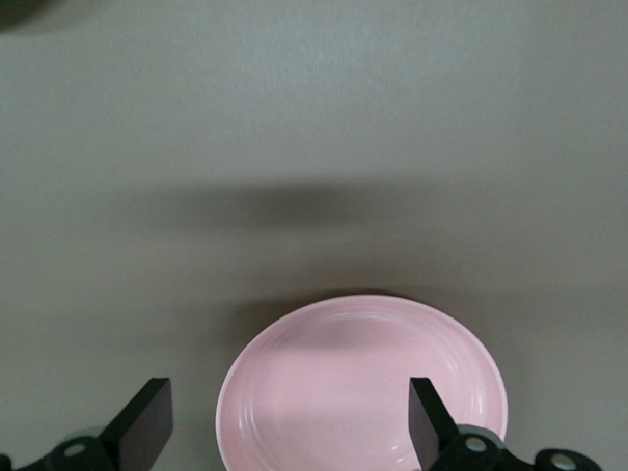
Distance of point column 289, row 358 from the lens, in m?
0.28

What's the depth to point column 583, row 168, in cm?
25

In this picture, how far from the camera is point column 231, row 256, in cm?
26

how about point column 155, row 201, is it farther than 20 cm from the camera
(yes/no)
yes

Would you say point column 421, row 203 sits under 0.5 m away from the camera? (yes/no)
yes

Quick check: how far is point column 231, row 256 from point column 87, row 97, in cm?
13

